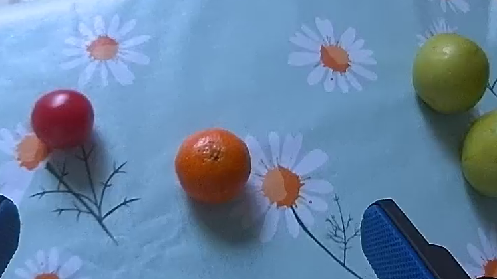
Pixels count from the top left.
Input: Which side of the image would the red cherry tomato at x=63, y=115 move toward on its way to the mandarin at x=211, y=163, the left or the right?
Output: right
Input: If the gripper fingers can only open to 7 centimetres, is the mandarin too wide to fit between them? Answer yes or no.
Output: no
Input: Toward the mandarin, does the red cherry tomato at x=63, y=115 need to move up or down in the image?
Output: down
